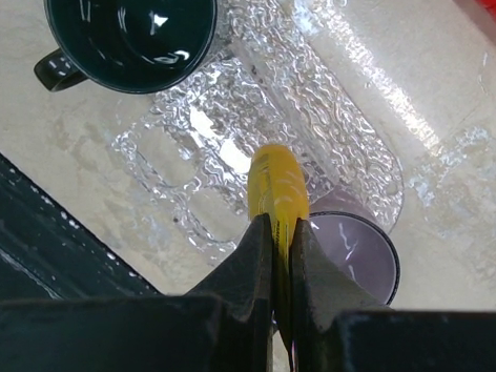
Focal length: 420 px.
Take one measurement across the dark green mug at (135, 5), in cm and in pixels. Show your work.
True size ~ 8.9 cm
Endpoints: (45, 2), (218, 8)
Apparent size = sqrt((218 - 45)**2 + (8 - 2)**2) = 173 px
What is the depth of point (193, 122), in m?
0.315
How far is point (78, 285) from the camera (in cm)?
35.2
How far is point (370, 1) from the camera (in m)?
0.293
